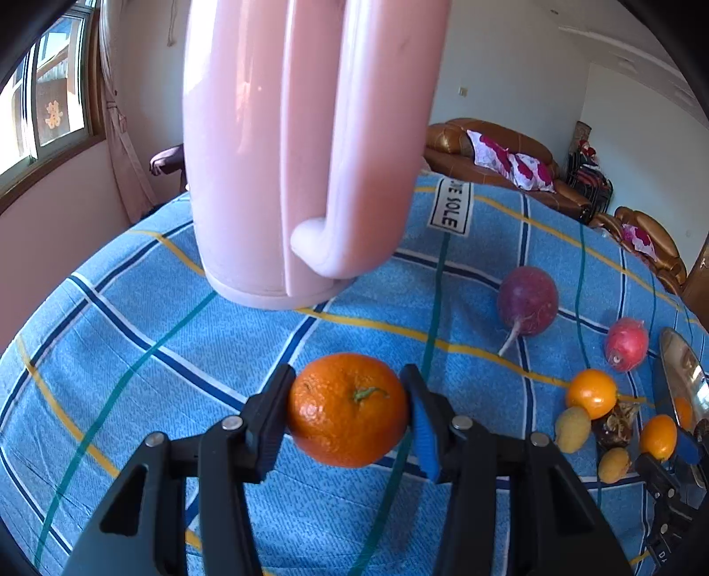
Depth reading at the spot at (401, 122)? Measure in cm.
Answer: Maybe 6.1 cm.
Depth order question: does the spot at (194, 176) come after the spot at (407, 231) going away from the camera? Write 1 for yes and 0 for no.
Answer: 0
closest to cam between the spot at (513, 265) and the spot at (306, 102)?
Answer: It looks like the spot at (306, 102) is nearer.
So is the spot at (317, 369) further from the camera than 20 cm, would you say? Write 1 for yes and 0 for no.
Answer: 0
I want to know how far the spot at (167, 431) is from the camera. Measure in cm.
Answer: I'd say 10.8 cm.
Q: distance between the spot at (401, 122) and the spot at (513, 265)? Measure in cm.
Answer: Approximately 19.9 cm.
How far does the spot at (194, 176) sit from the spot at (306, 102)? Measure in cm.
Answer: Close to 8.0 cm.
